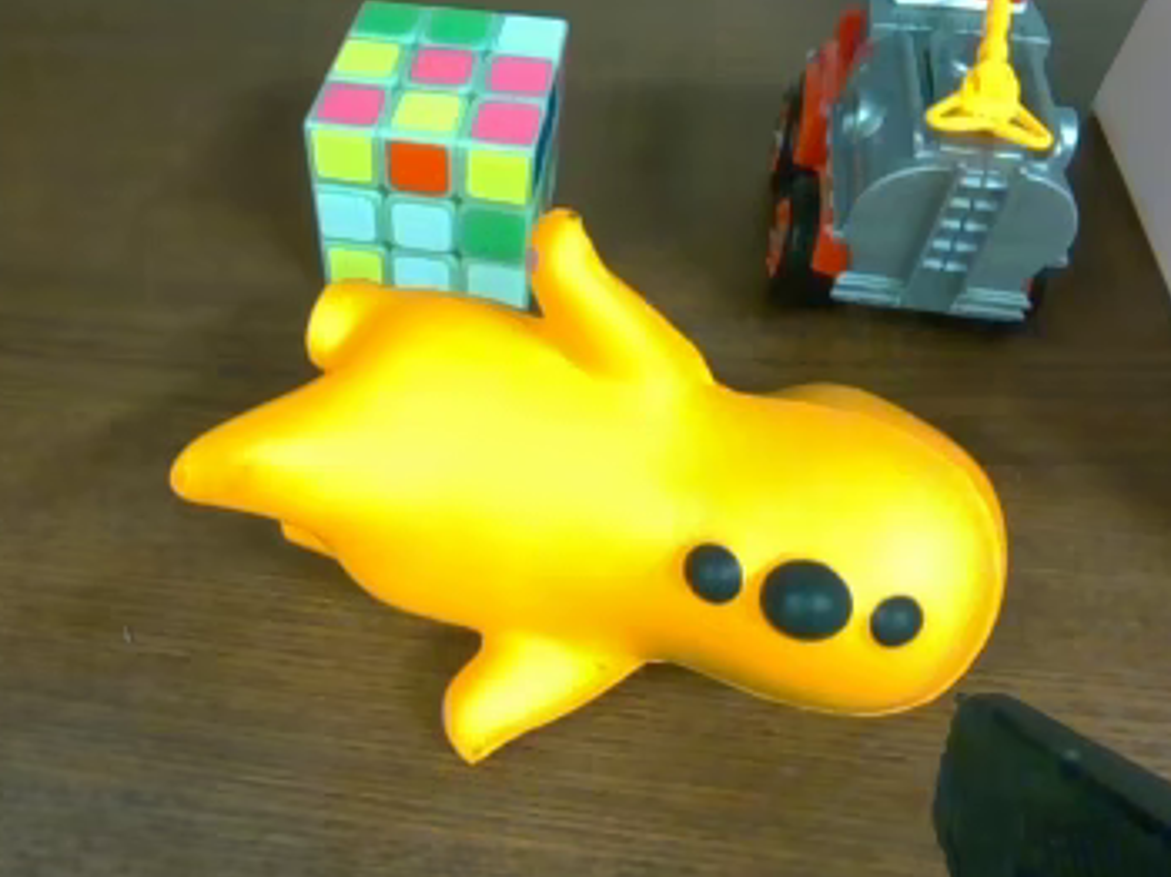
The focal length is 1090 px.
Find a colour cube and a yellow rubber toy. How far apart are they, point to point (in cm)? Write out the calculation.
Colour cube: at (436, 108), depth ≈ 25.8 cm
Yellow rubber toy: at (627, 517), depth ≈ 18.5 cm
Offset across the image ≈ 9.3 cm
Depth offset = 25.8 − 18.5 = 7.3 cm
Straight-line distance = √(offset across the image² + depth offset²) = √(9.3² + 7.3²) = 11.8 cm
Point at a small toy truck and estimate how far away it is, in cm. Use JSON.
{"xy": [925, 138], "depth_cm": 22.7}
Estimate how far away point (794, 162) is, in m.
0.291
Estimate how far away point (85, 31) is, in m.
0.383
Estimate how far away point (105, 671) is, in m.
0.227
